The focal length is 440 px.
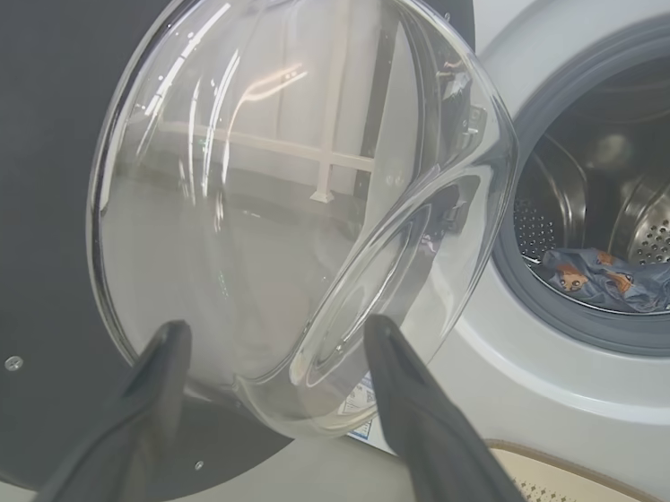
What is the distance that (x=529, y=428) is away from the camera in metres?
0.55

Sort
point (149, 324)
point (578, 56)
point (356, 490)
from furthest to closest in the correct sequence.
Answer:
point (356, 490) → point (578, 56) → point (149, 324)

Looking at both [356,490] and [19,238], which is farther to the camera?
[356,490]

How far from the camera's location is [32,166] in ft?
0.45

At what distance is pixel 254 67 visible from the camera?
182 millimetres

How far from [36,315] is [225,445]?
8.09 inches

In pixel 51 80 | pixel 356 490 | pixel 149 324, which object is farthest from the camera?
pixel 356 490

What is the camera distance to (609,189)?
0.72 metres

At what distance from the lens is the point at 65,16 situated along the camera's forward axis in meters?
0.13

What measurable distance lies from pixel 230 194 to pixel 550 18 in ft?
1.22

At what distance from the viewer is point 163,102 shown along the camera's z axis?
16.4 cm

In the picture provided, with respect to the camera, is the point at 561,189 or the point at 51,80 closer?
the point at 51,80

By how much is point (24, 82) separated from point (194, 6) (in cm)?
7.0

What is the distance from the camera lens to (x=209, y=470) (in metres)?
0.31

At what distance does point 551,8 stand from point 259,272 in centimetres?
37.7

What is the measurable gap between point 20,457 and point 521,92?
48.0 cm

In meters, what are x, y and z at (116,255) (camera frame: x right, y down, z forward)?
(-0.093, 0.002, 0.177)

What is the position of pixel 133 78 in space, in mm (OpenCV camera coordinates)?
(-76, -65, 155)

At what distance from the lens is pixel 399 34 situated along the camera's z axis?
22.0cm

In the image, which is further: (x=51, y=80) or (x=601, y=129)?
(x=601, y=129)

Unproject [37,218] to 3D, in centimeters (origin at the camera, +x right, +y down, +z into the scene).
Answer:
(-10.6, -1.2, 14.3)

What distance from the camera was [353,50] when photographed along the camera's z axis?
8.24 inches

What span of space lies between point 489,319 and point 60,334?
482mm
